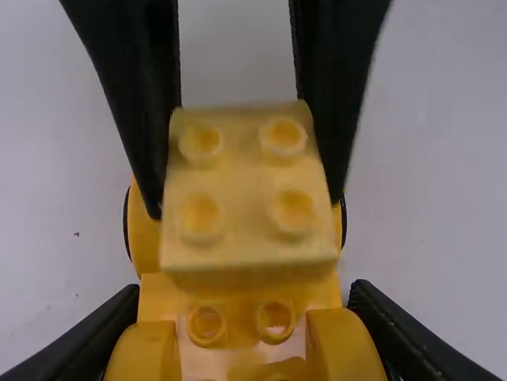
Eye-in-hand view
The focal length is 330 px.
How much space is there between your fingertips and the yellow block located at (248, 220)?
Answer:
38mm
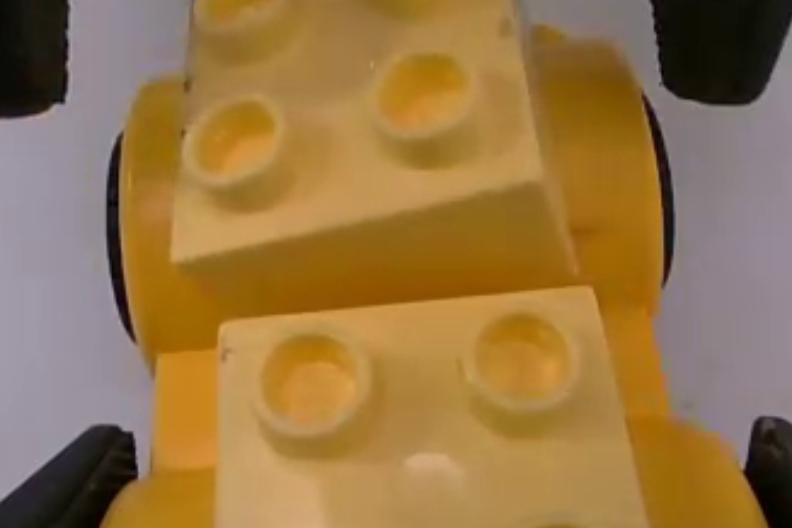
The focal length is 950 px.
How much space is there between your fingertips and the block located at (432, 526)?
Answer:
29mm
